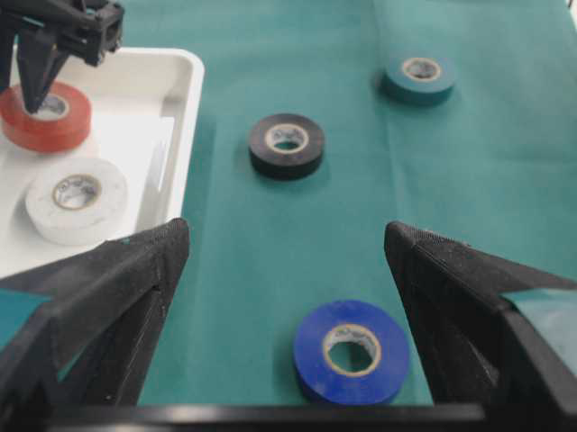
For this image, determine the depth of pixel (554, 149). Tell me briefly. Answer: Looking through the camera, pixel (554, 149) is about 52 centimeters away.
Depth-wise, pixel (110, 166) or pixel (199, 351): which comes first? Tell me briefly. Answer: Of pixel (110, 166) and pixel (199, 351), the lower depth value goes to pixel (199, 351).
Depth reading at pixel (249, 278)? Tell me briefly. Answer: Seen from the camera, pixel (249, 278) lies at a depth of 42 centimeters.
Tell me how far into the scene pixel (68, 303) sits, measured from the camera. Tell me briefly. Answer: The camera is separated from pixel (68, 303) by 10 centimeters.
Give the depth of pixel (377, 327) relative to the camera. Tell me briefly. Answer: From where the picture was taken, pixel (377, 327) is about 38 centimeters away.
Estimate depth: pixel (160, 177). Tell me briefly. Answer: Seen from the camera, pixel (160, 177) lies at a depth of 48 centimeters.
